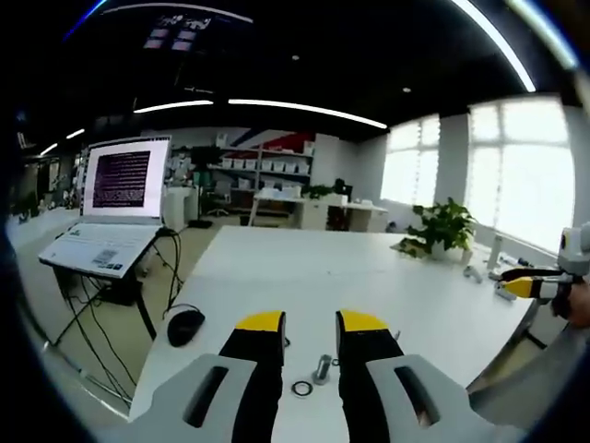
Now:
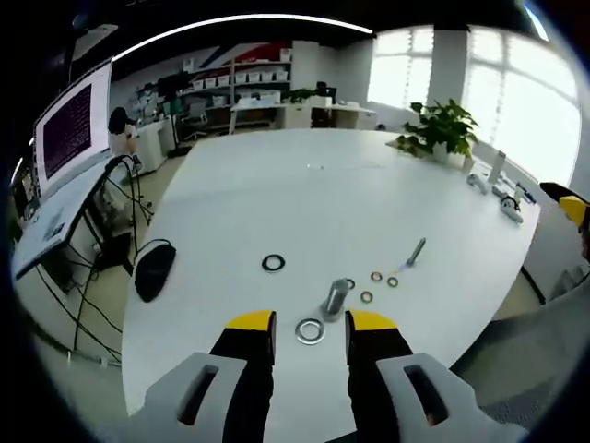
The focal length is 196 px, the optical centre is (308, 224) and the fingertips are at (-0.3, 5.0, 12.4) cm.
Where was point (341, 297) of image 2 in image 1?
[327, 366]
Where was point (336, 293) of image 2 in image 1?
[324, 364]
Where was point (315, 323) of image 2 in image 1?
[307, 384]
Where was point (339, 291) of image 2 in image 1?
[326, 362]
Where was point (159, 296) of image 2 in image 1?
[186, 346]
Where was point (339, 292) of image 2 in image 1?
[326, 362]
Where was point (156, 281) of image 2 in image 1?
[185, 334]
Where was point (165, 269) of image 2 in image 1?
[194, 329]
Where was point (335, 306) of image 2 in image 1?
[322, 373]
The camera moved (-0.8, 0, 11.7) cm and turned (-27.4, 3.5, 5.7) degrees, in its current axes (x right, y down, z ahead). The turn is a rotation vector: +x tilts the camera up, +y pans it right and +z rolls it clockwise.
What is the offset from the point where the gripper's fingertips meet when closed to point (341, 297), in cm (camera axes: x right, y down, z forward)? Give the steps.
In image 1: (327, 366)
Lens distortion: too large to triangulate
Depth ~ 20.0 cm
Right of the camera ~ 3.6 cm
Down from the camera ~ 7.9 cm
Offset = (right, down, depth) - fingertips = (3.6, 7.9, 20.0) - (-0.3, 5.0, 12.4) = (3.9, 2.9, 7.6) cm
If I closed now, would that point be between the fingertips? no
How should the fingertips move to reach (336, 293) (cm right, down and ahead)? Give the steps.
In image 1: (324, 364)
Lens distortion: too large to triangulate
Depth ~ 19.8 cm
Right of the camera ~ 3.0 cm
Down from the camera ~ 7.4 cm
Offset = (right, down, depth) - fingertips = (3.0, 7.4, 19.8) - (-0.3, 5.0, 12.4) = (3.3, 2.4, 7.4) cm
If I closed now, would that point be between the fingertips? no
